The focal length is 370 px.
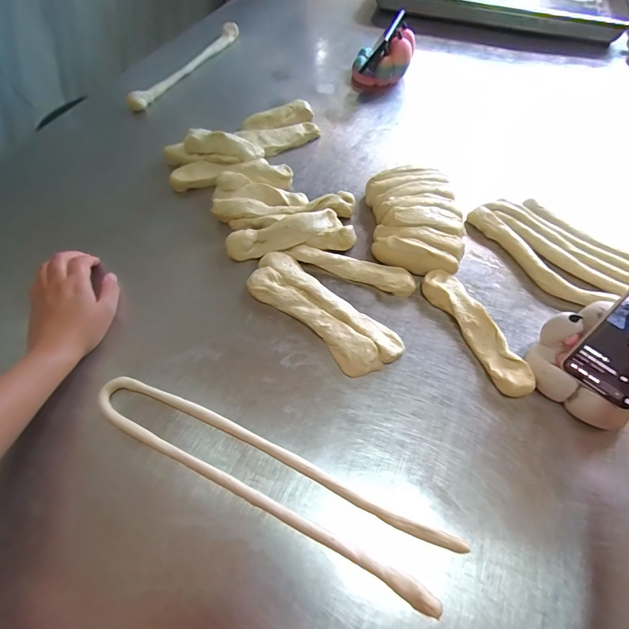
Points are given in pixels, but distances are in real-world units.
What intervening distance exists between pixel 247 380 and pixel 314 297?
0.12m

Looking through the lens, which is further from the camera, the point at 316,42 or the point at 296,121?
the point at 316,42

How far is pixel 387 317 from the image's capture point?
45.1cm

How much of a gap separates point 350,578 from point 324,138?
0.60 metres

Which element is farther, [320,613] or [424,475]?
[424,475]

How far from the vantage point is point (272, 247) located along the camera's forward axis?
1.619 feet

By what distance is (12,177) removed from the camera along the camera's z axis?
0.56 m

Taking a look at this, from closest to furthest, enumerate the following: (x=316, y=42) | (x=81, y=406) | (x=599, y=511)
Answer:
(x=599, y=511)
(x=81, y=406)
(x=316, y=42)

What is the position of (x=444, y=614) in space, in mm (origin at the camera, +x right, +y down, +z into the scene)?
(107, 245, 306)

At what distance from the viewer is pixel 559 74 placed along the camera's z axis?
30.73 inches

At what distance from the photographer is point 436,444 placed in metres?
0.38

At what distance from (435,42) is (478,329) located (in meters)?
0.73

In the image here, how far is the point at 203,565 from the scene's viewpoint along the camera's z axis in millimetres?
323

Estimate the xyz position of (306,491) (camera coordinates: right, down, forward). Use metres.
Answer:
(-0.007, 0.168, 0.355)

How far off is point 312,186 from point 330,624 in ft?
1.70

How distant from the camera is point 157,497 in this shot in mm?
352

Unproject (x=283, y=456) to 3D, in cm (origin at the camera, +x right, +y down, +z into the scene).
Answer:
(-3.0, 13.9, 36.5)

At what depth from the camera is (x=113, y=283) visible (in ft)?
1.45

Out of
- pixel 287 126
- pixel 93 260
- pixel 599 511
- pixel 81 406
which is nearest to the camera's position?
pixel 599 511

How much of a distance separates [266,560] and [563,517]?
0.27 meters

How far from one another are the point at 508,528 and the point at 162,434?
343 millimetres

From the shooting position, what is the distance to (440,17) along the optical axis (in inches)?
34.88

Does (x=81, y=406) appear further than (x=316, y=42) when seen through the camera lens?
No
